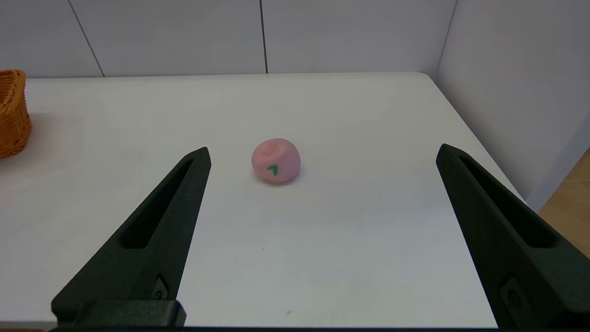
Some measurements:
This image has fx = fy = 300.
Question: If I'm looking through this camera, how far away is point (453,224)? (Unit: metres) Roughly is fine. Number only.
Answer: 0.31

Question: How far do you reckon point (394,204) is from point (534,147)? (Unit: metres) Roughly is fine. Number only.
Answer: 0.21

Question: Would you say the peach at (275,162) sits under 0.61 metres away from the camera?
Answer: yes

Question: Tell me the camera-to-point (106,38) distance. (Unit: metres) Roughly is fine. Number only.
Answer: 0.61

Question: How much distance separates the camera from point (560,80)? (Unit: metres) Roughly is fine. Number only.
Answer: 0.34

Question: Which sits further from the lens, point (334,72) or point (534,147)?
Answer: point (334,72)

